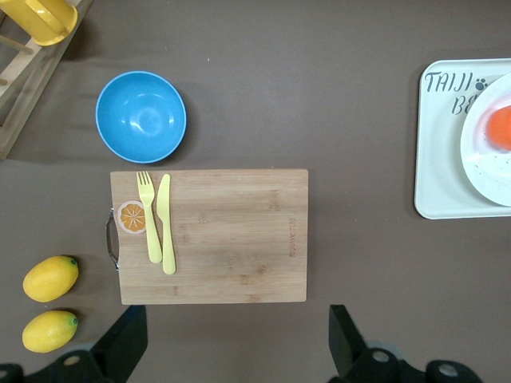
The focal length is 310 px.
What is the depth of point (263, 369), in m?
0.583
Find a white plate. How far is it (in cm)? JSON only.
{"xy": [487, 163], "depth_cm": 53.0}
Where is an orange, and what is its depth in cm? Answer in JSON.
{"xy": [499, 123], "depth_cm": 49.5}
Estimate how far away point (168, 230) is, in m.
0.523
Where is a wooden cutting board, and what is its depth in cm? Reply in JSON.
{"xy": [238, 219], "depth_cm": 52.6}
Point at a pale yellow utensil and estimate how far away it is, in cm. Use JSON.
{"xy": [146, 189], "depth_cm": 51.1}
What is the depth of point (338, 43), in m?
0.498
